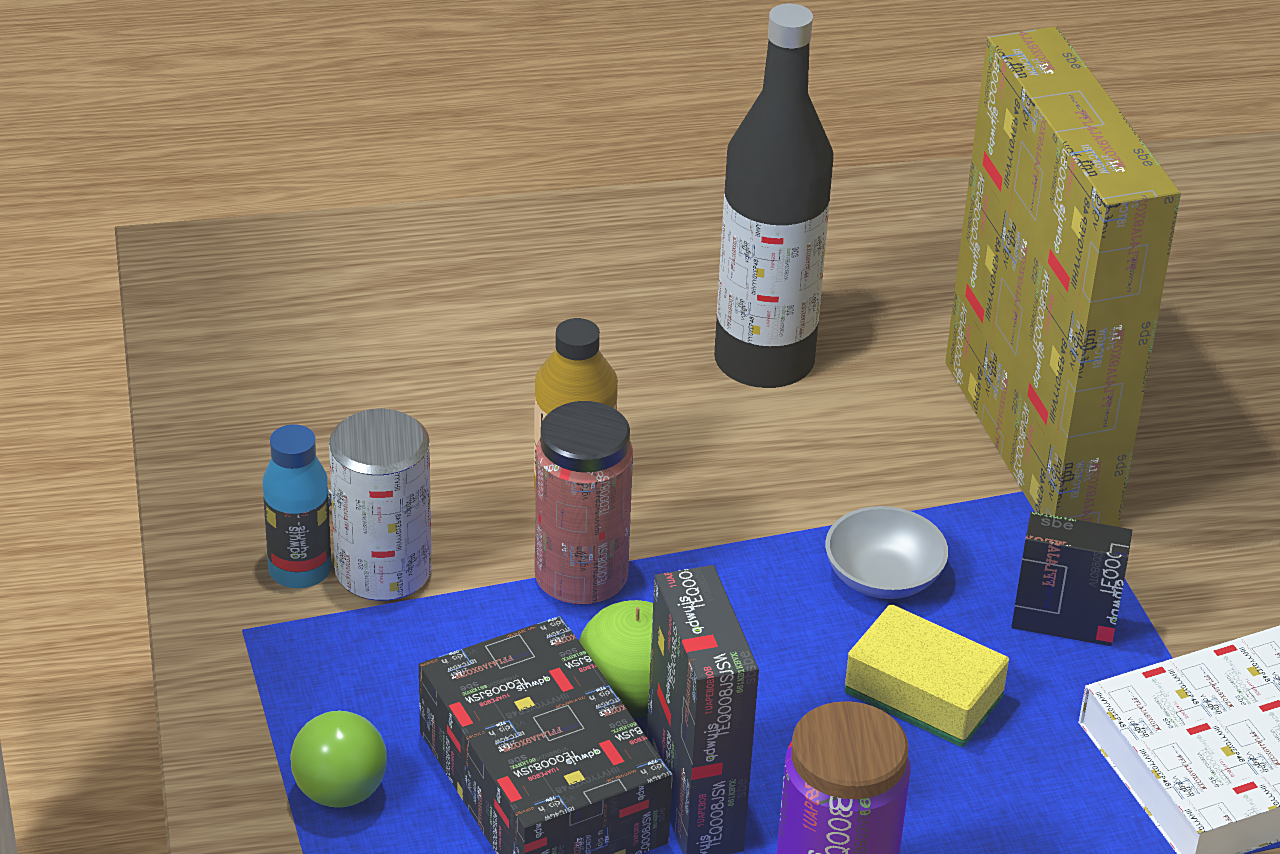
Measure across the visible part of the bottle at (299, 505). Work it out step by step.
Physical size ≈ 4.3 cm
Edges: (264, 507), (328, 504)
Apparent size = √((328 - 264)² + (507 - 504)²) = 64 px
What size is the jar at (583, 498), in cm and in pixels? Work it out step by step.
Physical size ≈ 14.2 cm
Edges: (581, 603), (585, 401)
Apparent size = √((585 - 581)² + (603 - 401)²) = 202 px
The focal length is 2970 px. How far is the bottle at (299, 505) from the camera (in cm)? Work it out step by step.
Depth = focal length × physical size / apparent size = 2970 × 4.3 / 64 = 199.5 cm
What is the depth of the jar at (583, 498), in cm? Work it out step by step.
Depth = focal length × physical size / apparent size = 2970 × 14.2 / 202 = 208.8 cm
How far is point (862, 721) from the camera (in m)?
1.74
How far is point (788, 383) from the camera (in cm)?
220.8
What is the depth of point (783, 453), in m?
2.15
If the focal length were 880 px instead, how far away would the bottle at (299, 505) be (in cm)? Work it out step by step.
Depth = focal length × physical size / apparent size = 880 × 4.3 / 64 = 59.1 cm
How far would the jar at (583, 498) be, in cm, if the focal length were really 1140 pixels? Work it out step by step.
Depth = focal length × physical size / apparent size = 1140 × 14.2 / 202 = 80.1 cm
